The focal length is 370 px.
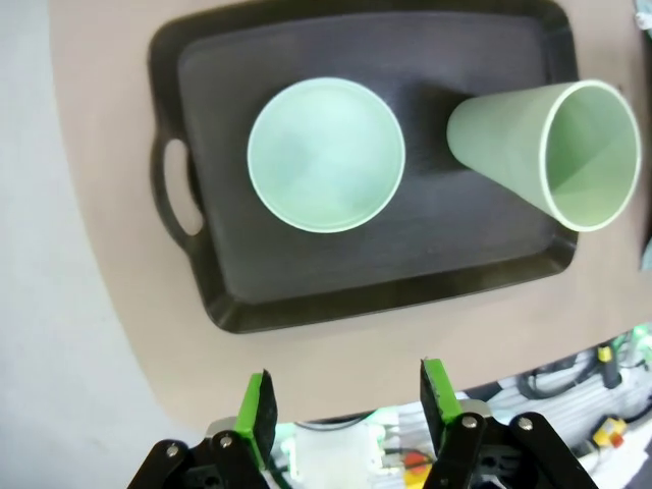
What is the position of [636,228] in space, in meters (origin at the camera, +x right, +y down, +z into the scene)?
(0.415, -0.029, 0.368)

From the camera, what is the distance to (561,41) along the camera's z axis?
269mm

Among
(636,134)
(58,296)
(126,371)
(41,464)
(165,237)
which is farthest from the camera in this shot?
(41,464)

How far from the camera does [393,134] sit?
0.262m

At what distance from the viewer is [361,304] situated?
0.347 m

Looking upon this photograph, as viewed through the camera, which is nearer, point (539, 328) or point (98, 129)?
point (98, 129)

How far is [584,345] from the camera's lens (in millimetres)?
427

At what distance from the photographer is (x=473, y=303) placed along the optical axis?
1.250 feet

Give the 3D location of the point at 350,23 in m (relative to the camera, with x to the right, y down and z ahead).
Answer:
(0.022, -0.191, 0.272)

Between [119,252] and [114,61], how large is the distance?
18.6cm

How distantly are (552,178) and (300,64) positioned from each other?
222mm

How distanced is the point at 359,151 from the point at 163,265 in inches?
8.46

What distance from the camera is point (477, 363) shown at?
41.3cm

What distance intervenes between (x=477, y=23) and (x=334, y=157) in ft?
0.612

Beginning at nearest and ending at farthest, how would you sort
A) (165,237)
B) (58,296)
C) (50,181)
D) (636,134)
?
(636,134) < (165,237) < (50,181) < (58,296)

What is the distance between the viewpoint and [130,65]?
0.271 m

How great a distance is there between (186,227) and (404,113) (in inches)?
8.60

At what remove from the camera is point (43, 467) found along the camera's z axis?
1.672 metres

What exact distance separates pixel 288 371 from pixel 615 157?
0.368 meters

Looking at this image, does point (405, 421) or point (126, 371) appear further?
point (126, 371)

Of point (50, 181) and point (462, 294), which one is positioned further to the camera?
point (50, 181)

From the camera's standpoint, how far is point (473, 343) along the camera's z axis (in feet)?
1.317

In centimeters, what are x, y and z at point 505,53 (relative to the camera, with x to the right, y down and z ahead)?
(17.0, -18.5, 28.5)
